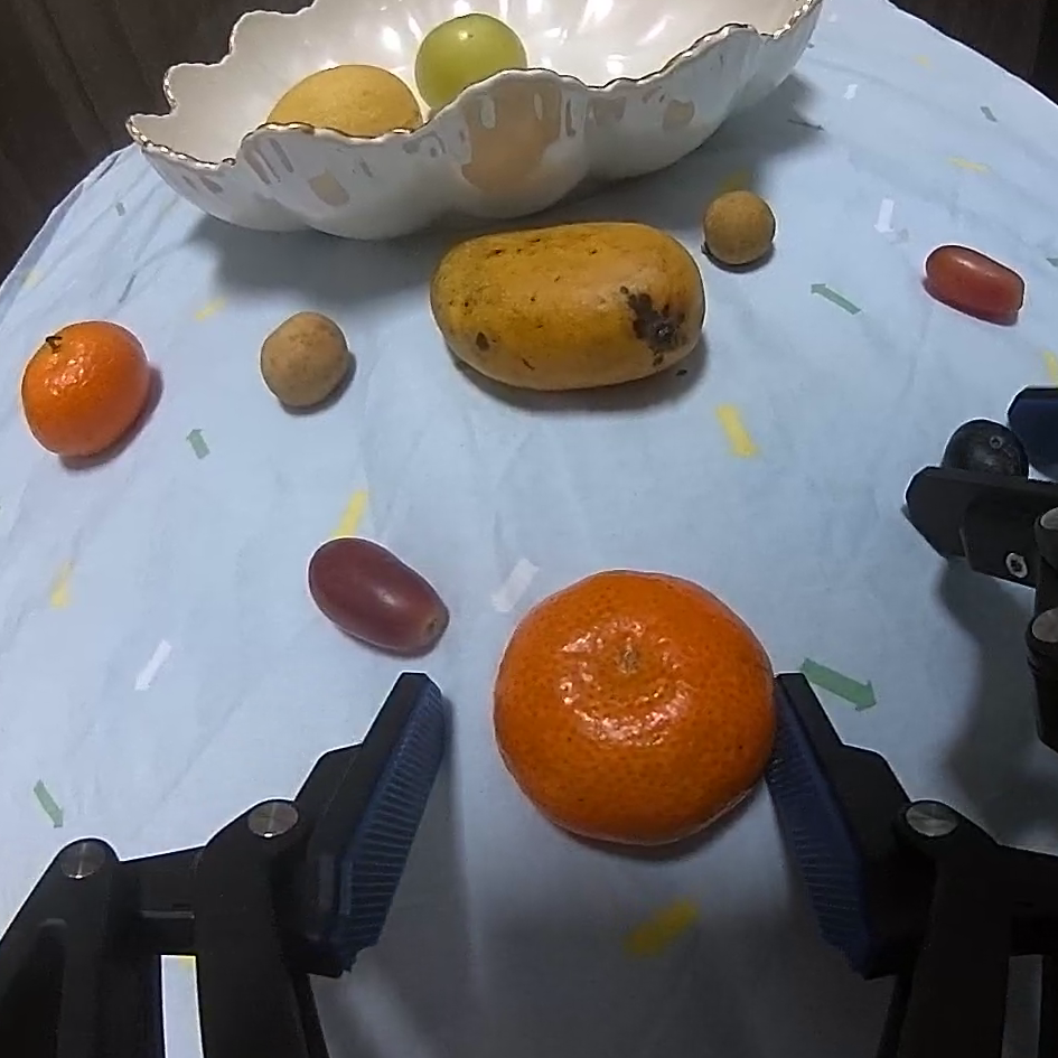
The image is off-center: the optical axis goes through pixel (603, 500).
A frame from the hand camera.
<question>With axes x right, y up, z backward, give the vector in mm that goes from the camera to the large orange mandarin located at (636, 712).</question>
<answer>5, -28, -94</answer>
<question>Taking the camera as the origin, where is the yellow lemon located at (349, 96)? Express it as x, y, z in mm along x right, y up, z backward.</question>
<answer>-82, 136, -186</answer>
